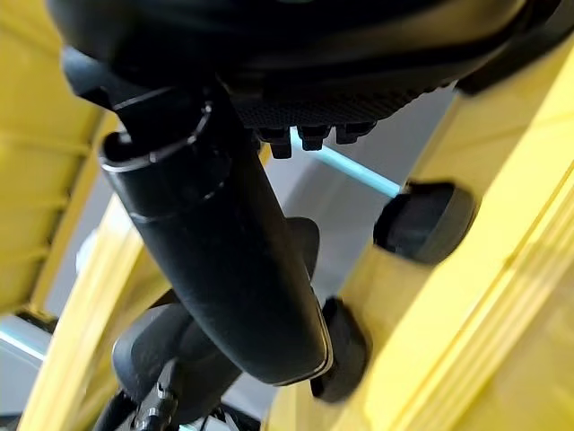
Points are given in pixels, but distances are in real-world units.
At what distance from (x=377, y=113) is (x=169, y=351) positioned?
0.201m

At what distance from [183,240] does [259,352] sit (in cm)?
4.9

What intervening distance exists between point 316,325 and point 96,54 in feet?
0.306

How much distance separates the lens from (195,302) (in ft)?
0.234

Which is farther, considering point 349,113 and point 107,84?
point 349,113

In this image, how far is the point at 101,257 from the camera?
11.40 inches

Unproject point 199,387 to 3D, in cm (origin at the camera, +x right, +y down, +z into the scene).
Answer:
(-6.1, 11.6, 19.3)

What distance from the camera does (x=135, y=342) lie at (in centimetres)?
20.2

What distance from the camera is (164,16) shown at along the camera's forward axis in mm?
44

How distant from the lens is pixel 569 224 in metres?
0.245

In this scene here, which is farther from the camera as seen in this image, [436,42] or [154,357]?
[154,357]

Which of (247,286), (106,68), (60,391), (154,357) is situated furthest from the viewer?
(60,391)

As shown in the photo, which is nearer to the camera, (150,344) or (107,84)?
(107,84)

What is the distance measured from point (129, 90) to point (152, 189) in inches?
0.72

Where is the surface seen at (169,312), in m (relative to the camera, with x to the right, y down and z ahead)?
(-0.090, 0.068, 0.209)

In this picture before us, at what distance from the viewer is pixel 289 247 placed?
0.079m

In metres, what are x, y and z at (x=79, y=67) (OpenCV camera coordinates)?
(-0.037, -0.028, 0.048)

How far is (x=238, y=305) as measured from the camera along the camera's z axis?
0.073 metres

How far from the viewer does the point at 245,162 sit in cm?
6.3

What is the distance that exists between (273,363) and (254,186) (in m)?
0.064

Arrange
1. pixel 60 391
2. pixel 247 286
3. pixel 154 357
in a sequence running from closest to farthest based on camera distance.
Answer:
1. pixel 247 286
2. pixel 154 357
3. pixel 60 391

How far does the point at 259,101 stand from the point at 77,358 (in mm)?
378

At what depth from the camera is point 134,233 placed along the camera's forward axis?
0.286 m
